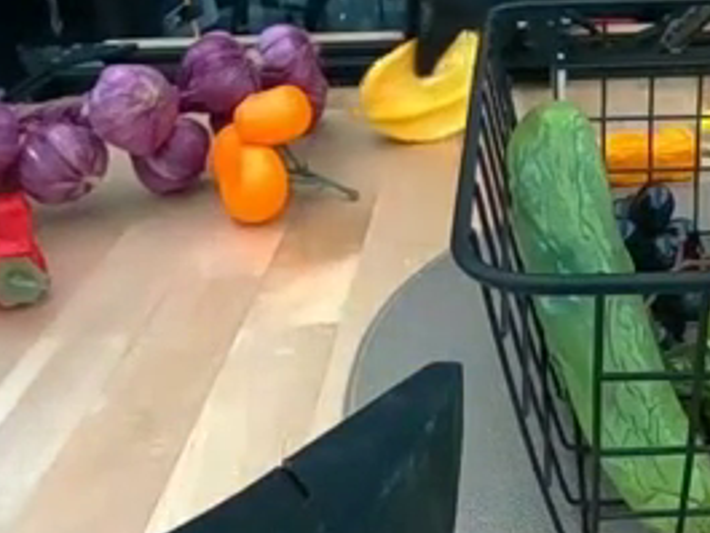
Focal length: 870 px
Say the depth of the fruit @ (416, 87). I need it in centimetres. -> approx. 58.0 centimetres
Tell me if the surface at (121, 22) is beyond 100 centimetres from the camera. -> yes
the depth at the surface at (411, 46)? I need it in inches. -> approx. 23.1 inches
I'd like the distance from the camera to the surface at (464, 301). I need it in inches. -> approx. 16.5 inches
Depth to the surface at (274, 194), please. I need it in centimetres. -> approx. 51.9 centimetres
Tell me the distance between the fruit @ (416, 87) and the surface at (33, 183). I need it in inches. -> approx. 9.3 inches
